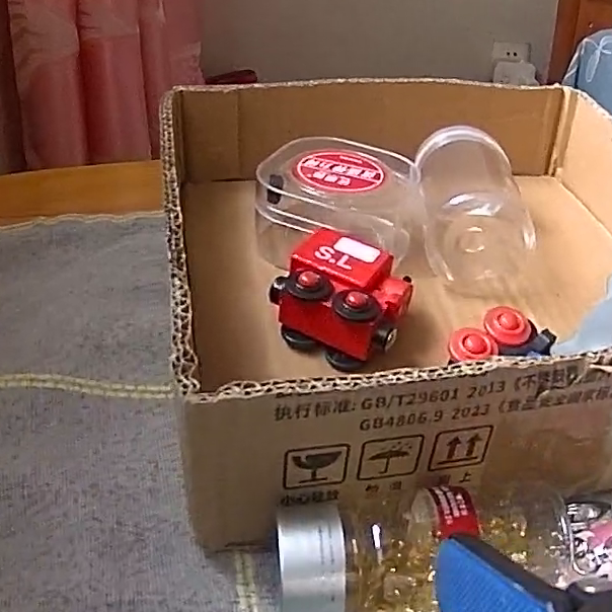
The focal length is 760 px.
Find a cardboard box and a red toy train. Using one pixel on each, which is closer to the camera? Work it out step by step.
Cardboard box: at (274, 428), depth ≈ 21.5 cm
Red toy train: at (341, 304), depth ≈ 28.7 cm
Depths: 21.5 < 28.7
Closer to the camera: cardboard box
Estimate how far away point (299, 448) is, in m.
0.223
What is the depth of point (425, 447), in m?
0.228
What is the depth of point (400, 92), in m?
0.402
